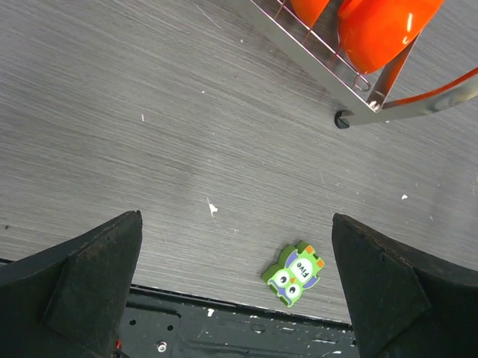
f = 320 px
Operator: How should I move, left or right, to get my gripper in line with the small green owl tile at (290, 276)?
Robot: right
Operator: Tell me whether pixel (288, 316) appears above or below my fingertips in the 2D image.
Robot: below
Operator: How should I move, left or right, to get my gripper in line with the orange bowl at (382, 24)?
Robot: right
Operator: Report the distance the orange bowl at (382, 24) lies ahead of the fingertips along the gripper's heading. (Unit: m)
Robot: 0.206 m
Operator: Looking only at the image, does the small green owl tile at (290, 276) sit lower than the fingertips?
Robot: yes
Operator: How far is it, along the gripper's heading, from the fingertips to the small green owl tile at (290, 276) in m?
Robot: 0.076 m
